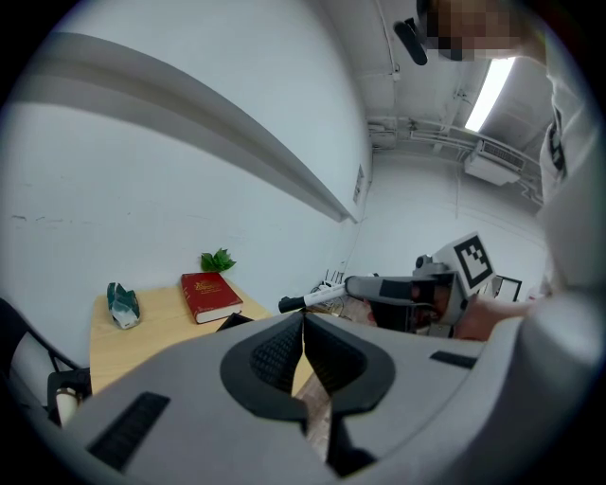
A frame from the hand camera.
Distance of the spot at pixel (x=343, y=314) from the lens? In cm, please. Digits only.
213.7
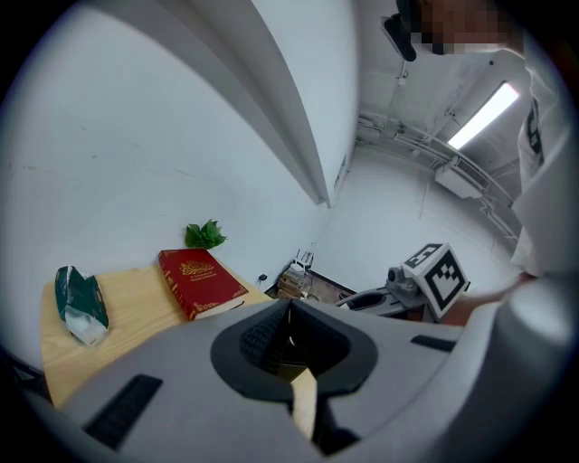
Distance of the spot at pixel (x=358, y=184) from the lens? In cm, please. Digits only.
257.7
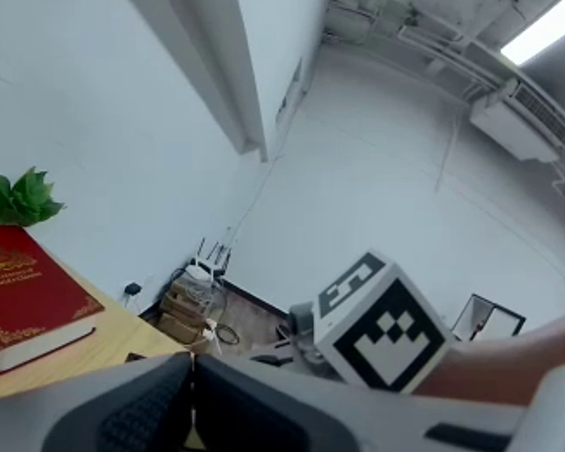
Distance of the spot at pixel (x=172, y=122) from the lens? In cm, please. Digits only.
83.2
